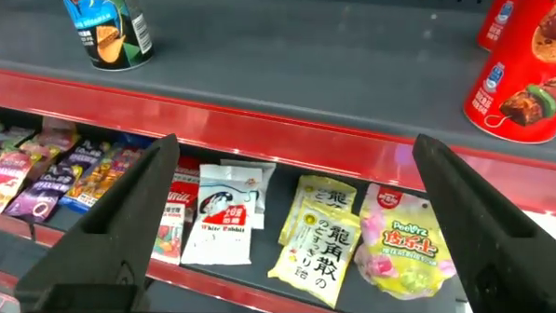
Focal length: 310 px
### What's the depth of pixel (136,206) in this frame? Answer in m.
Approximately 0.089 m.

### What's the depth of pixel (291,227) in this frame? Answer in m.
Approximately 0.634 m.

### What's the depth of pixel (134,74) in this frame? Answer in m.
Approximately 0.287 m.

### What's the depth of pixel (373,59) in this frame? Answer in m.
Approximately 0.316 m.

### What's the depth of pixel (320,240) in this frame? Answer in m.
Approximately 0.604 m.

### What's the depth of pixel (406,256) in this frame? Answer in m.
Approximately 0.504 m.

